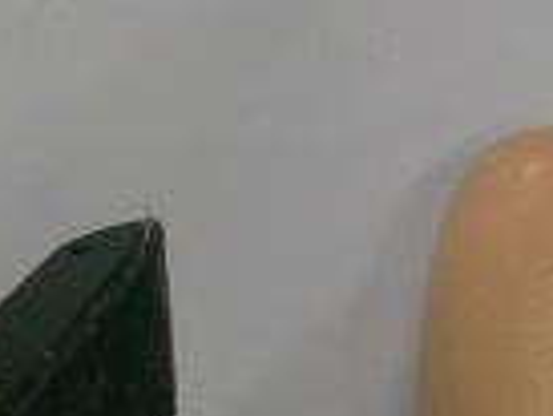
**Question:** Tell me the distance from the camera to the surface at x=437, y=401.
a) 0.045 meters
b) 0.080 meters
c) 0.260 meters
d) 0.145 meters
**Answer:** d

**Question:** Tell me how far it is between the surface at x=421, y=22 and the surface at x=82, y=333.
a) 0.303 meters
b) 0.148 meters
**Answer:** b

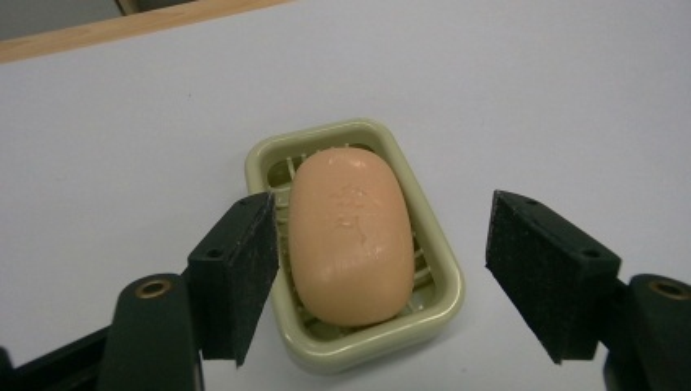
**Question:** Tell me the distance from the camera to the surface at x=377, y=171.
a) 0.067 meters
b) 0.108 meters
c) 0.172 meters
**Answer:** c

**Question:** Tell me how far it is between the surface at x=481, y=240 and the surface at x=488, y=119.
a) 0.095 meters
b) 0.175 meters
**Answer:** a

